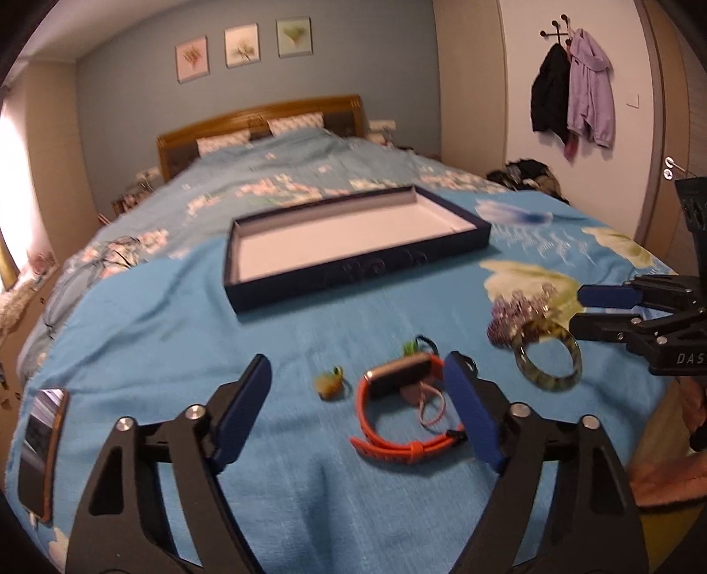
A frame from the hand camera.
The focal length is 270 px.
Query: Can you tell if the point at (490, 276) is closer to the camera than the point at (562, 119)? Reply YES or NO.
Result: YES.
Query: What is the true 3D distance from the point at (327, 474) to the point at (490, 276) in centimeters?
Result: 23.6 cm.
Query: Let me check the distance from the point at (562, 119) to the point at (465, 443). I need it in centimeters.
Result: 175.7 cm.
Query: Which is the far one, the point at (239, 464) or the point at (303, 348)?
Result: The point at (303, 348).
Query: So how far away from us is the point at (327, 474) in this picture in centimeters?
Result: 11.8 cm.
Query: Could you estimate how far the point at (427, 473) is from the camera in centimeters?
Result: 11.5 cm.
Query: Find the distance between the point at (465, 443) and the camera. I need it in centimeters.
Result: 12.6 cm.
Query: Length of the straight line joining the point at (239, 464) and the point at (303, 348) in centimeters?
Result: 9.9 cm.
